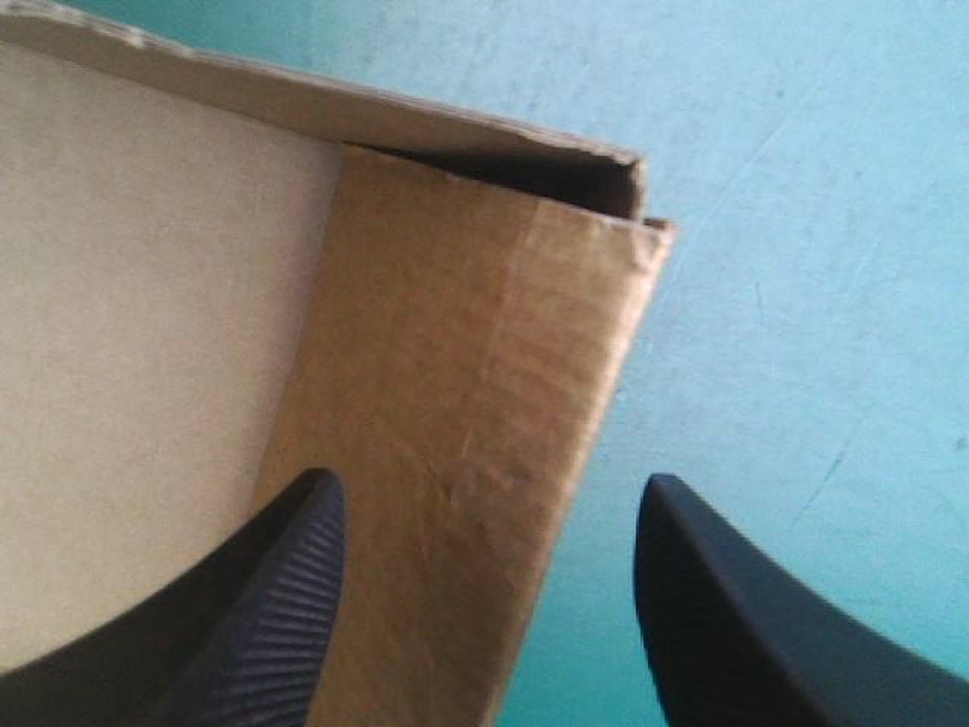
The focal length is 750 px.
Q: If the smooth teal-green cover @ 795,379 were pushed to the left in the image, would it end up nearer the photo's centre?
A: yes
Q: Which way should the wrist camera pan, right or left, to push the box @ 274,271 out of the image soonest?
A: right
